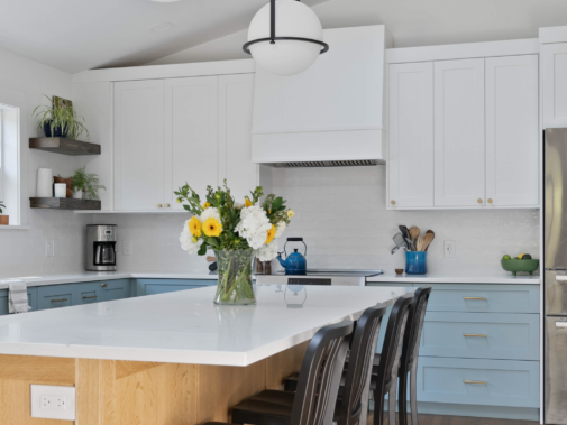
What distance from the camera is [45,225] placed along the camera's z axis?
594 cm

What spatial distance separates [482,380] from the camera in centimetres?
523

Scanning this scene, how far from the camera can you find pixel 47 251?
19.5 ft

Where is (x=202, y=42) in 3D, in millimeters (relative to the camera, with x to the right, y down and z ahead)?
(-657, -1372, 6446)

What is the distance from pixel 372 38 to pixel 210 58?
4.78 ft

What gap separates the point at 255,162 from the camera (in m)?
5.88

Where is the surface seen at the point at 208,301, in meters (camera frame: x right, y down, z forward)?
(-0.32, 0.38, 3.35)

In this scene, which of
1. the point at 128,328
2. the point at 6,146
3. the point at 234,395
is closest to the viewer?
the point at 128,328

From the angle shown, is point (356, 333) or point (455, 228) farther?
point (455, 228)

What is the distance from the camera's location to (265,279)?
18.6 ft

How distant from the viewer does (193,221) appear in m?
3.00

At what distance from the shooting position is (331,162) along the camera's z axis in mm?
5776

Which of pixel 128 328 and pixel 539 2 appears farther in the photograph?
pixel 539 2

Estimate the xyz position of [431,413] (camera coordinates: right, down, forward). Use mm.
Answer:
(1008, 1373, 5409)

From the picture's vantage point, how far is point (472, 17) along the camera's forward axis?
596cm

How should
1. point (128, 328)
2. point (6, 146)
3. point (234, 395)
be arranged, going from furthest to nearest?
point (6, 146) > point (234, 395) > point (128, 328)

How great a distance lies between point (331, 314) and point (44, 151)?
12.7 ft

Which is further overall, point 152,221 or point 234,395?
point 152,221

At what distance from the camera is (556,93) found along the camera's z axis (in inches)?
206

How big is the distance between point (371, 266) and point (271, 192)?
0.97 m

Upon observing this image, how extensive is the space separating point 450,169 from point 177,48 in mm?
2431

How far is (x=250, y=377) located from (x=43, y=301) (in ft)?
7.68

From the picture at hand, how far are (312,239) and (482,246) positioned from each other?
1.27m
